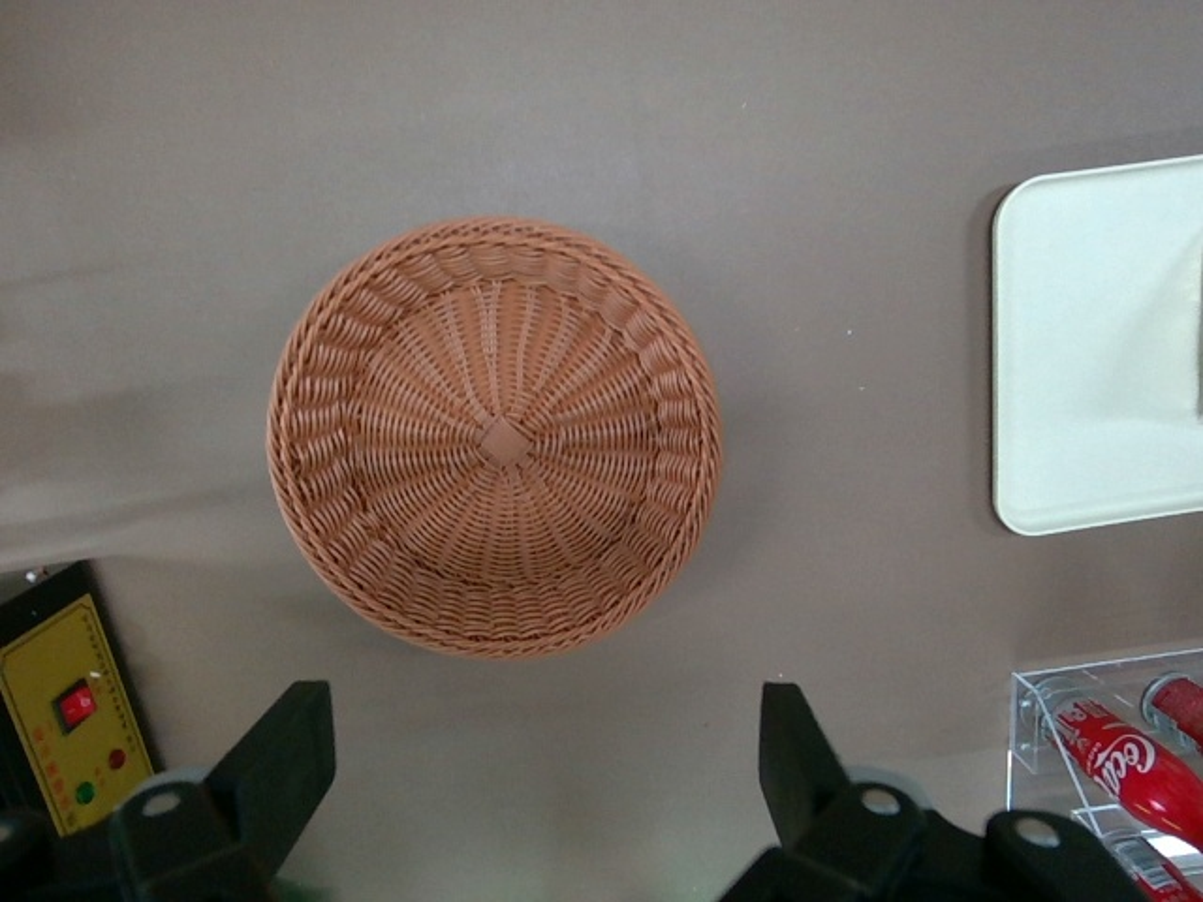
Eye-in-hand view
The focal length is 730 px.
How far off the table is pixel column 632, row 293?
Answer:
5.2 cm.
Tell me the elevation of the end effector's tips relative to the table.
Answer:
37.5 cm.
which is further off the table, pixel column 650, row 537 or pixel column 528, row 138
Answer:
Pixel column 650, row 537.
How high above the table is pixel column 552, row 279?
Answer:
2.0 cm.
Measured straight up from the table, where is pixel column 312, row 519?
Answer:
5.0 cm.
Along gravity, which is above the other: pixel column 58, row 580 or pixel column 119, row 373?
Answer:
Pixel column 58, row 580.
